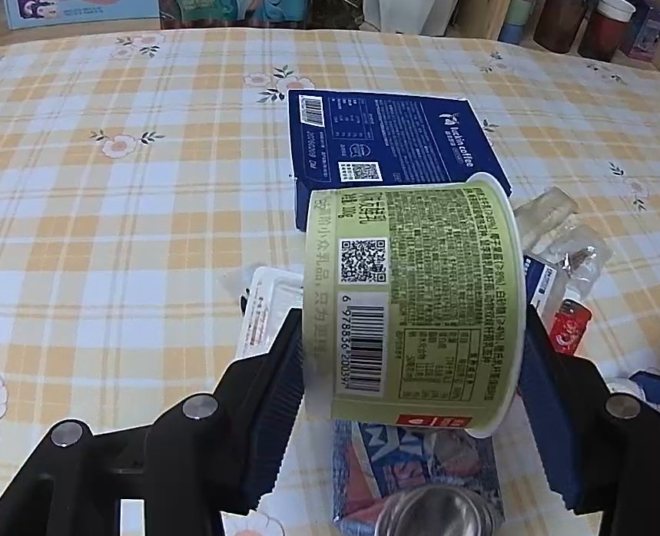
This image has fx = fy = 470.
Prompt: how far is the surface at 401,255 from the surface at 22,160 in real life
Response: About 36.9cm apart.

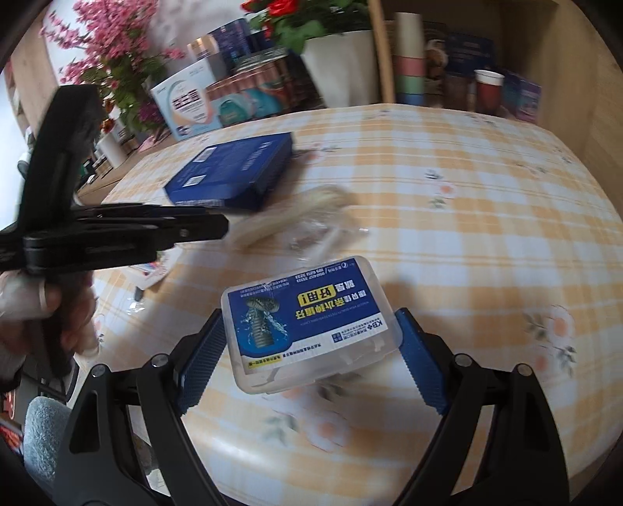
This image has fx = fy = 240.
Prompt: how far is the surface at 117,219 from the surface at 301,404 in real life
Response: About 15.6cm apart.

